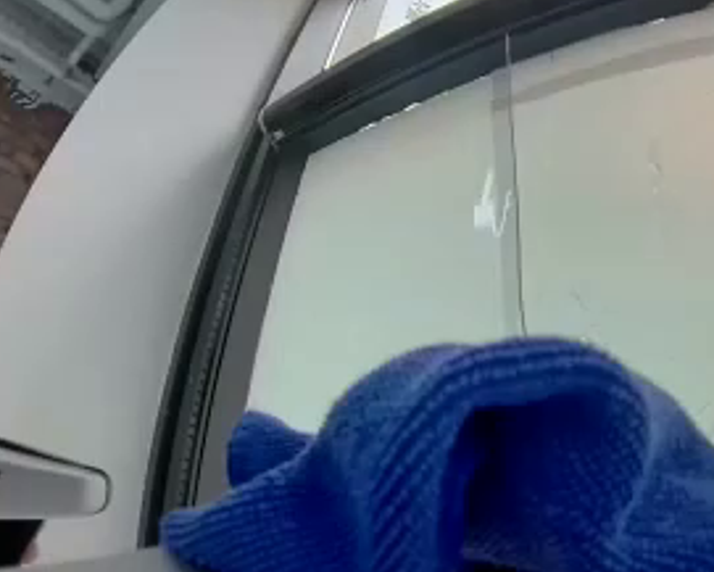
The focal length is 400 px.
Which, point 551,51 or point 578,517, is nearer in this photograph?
point 578,517

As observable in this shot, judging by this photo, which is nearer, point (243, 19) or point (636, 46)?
point (636, 46)

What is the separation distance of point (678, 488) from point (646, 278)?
0.31 metres

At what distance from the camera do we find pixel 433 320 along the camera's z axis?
0.42 meters

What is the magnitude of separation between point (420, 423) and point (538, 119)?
497 millimetres

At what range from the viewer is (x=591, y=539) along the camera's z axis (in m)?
0.05

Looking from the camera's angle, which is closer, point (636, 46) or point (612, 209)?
point (612, 209)

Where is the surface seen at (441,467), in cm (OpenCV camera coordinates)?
(1.3, 2.9, 5.9)

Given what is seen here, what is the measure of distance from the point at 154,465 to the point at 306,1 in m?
1.16

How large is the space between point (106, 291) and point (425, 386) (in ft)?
2.00

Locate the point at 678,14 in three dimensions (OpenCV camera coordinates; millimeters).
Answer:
(404, -376, 364)

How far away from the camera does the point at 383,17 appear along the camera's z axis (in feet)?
3.70

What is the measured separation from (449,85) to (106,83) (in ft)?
1.78

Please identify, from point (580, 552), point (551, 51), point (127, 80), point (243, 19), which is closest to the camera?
point (580, 552)

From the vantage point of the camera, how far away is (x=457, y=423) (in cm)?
5.9

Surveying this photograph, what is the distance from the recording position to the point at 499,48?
47.8 cm

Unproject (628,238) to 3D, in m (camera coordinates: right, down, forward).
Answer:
(0.249, -0.048, 0.314)

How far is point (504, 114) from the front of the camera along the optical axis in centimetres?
48.5

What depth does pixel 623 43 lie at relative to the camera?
408mm

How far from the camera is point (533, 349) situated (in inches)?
2.38

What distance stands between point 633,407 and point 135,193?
0.69 m

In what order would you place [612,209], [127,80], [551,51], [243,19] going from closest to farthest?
[612,209] → [551,51] → [127,80] → [243,19]

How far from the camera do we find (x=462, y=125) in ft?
1.73
